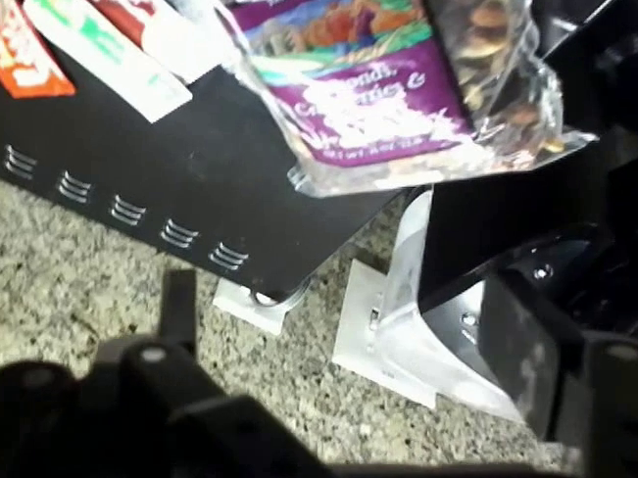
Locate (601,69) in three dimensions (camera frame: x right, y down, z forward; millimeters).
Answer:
(219, -134, 606)

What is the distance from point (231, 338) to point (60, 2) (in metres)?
0.361

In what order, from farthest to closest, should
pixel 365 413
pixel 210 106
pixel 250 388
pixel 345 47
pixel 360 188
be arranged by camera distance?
pixel 365 413 > pixel 250 388 > pixel 210 106 > pixel 360 188 > pixel 345 47

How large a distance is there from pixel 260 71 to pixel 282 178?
14.8 centimetres

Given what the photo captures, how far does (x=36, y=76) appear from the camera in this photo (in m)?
0.399

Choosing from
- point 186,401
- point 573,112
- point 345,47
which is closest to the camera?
point 186,401

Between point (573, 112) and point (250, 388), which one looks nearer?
point (573, 112)

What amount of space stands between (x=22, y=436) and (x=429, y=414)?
65.7cm

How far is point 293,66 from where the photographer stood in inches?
11.26

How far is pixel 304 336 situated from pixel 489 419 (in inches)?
8.63

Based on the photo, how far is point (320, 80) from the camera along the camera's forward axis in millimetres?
291

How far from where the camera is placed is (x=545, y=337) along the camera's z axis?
14.2 centimetres

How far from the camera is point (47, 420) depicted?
99 mm

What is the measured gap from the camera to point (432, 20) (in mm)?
271

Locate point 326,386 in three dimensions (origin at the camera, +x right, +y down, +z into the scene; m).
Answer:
(0.006, 0.136, 0.670)

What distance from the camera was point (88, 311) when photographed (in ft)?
1.890

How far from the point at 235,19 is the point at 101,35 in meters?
0.124

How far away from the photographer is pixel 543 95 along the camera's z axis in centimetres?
30.8

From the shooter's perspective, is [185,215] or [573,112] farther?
[573,112]

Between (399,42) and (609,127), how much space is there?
32.5 cm

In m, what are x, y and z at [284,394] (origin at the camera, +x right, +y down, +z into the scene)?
(-0.032, 0.139, 0.643)

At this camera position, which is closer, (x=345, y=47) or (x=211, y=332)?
(x=345, y=47)

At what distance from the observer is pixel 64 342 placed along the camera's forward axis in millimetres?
554
